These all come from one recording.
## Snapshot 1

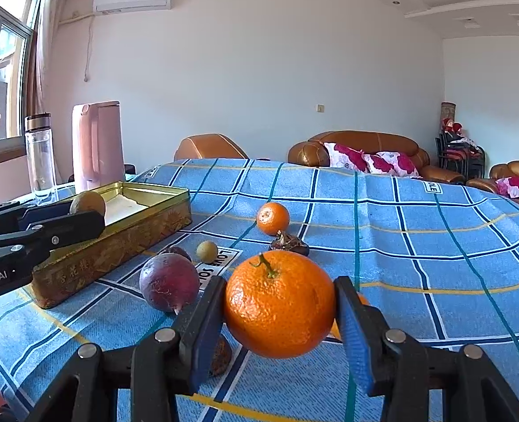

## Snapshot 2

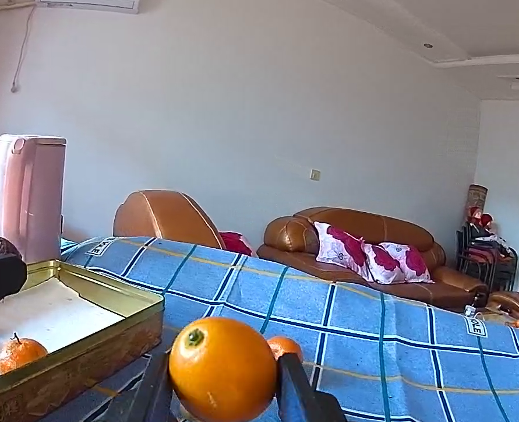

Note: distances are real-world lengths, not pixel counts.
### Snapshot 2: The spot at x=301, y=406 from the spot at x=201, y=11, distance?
3.00 m

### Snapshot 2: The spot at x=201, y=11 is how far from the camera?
2.54 m

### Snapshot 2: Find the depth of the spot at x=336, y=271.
2.33 m

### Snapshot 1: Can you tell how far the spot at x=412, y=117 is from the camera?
3.38 m

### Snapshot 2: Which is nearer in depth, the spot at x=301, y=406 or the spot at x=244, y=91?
the spot at x=301, y=406

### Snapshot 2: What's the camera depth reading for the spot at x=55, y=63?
2.15 m

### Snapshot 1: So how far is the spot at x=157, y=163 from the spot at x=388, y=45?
3.35 m

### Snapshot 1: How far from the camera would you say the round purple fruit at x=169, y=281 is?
0.20 m

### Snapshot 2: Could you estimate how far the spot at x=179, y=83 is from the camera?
2.56 m

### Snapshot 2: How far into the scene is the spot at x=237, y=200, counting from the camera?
2.87 m

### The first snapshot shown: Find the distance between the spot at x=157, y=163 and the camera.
2.53 m

